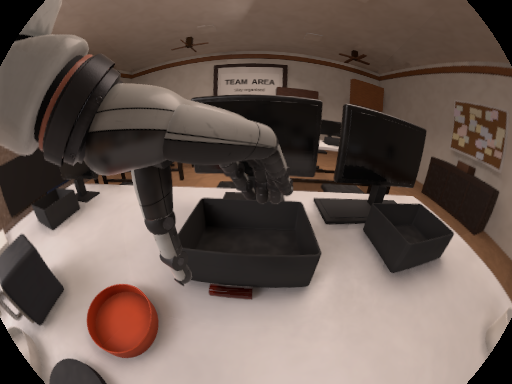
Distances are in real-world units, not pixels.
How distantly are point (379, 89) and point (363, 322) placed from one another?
7.224m

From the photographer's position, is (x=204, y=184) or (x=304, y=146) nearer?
(x=304, y=146)

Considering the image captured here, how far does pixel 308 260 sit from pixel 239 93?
6082 mm

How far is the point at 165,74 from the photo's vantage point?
4.957 meters

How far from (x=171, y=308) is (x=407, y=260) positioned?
0.595 m

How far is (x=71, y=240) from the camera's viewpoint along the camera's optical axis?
0.364m

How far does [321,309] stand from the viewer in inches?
11.18

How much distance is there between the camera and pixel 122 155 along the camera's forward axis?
0.199ft

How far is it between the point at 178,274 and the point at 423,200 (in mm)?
4183

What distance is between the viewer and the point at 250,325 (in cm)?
25.9

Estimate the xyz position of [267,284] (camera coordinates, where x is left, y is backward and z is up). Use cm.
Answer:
(-2.5, -33.5, -20.0)

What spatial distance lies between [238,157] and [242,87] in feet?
20.222

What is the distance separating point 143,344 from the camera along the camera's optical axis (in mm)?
167

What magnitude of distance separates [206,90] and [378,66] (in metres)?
6.403

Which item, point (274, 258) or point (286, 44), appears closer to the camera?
point (274, 258)

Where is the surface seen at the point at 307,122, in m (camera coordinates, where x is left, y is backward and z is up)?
(-0.181, -0.550, 0.244)

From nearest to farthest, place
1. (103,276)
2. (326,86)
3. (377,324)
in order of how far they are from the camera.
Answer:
(377,324) < (103,276) < (326,86)

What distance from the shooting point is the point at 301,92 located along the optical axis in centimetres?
476.8

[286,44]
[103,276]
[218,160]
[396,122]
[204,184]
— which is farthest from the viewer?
[286,44]

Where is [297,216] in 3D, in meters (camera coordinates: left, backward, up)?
(-0.126, -0.506, -0.074)

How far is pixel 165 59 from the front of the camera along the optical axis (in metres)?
4.466

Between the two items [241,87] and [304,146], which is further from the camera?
[241,87]

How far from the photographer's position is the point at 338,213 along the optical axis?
1.946 feet
